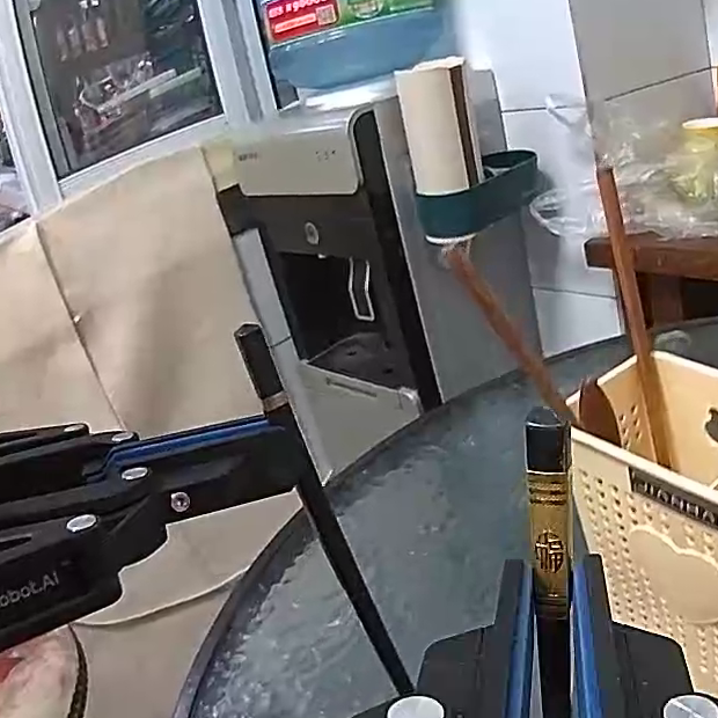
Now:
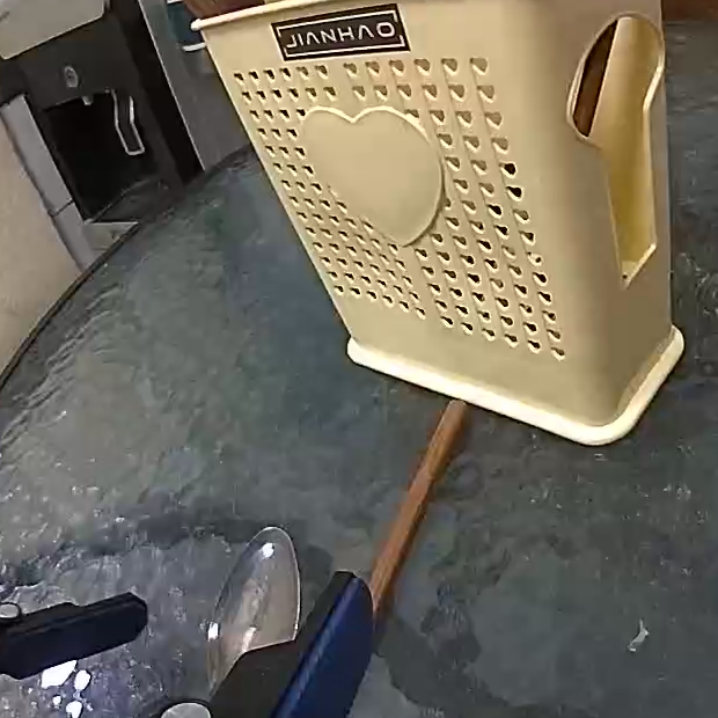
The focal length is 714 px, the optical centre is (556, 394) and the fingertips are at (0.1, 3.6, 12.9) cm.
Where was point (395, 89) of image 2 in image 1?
out of view
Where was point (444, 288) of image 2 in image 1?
[710, 652]
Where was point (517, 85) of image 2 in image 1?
out of view
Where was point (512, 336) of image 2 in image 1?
out of view
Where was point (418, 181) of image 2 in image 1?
[717, 602]
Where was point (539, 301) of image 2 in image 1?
out of view
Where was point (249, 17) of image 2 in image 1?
[611, 456]
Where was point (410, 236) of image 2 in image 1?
[696, 620]
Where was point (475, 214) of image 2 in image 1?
out of view
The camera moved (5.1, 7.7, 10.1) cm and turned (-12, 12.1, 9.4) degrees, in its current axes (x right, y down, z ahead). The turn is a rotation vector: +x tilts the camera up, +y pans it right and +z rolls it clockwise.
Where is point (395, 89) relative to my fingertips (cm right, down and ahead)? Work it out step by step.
In image 1: out of view, so can't triangulate
Depth by eye ~ 16.8 cm
Right of the camera ~ -4.1 cm
Down from the camera ~ -7.8 cm
From the fingertips = (right, down, depth) - fingertips = (-4.1, -7.8, 16.8) - (0.1, 3.6, 12.9) = (-4.2, -11.4, 3.9) cm
Is that point where the fingertips would close? no
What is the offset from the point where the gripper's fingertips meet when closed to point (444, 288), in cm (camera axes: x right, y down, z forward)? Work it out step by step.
In image 1: (710, 652)
Lens distortion: too large to triangulate
Depth by eye ~ 22.5 cm
Right of the camera = (x - centre x) * depth / focal length = (444 - 556) * 22.5 / 714 = -3.5 cm
Down from the camera = (y - centre y) * depth / focal length = (288 - 394) * 22.5 / 714 = -3.3 cm
From the fingertips = (right, down, depth) - fingertips = (-3.5, -3.3, 22.5) - (0.1, 3.6, 12.9) = (-3.6, -6.9, 9.6) cm
Is that point where the fingertips would close? no
